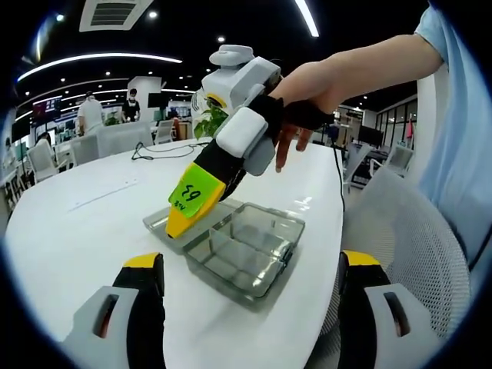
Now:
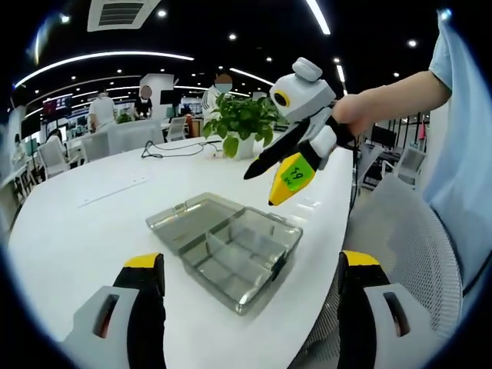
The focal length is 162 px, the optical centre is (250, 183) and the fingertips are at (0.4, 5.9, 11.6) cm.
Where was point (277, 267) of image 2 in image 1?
[287, 259]
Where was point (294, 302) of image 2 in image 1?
[303, 293]
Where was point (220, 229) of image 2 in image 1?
[222, 225]
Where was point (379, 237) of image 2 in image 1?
[377, 230]
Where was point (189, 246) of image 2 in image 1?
[193, 244]
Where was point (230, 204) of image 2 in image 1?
[229, 201]
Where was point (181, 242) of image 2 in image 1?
[184, 240]
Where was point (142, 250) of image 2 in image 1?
[141, 250]
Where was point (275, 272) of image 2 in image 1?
[285, 264]
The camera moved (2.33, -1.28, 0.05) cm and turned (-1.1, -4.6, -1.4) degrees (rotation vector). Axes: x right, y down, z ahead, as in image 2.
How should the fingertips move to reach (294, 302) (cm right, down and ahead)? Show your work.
Same point in image 1: (303, 293)
Lens distortion: too large to triangulate
Depth ~ 16.8 cm
Right of the camera ~ 5.9 cm
Down from the camera ~ 16.0 cm
Offset = (right, down, depth) - fingertips = (5.9, 16.0, 16.8) - (0.4, 5.9, 11.6) = (5.5, 10.1, 5.2) cm
Would the fingertips close on that exact spot? no
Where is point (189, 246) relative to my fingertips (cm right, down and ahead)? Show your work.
Same point in image 1: (193, 244)
Lens distortion: too large to triangulate
Depth ~ 20.6 cm
Right of the camera ~ -8.6 cm
Down from the camera ~ 8.9 cm
Offset = (right, down, depth) - fingertips = (-8.6, 8.9, 20.6) - (0.4, 5.9, 11.6) = (-9.0, 3.0, 9.0) cm
Would the fingertips close on that exact spot? no
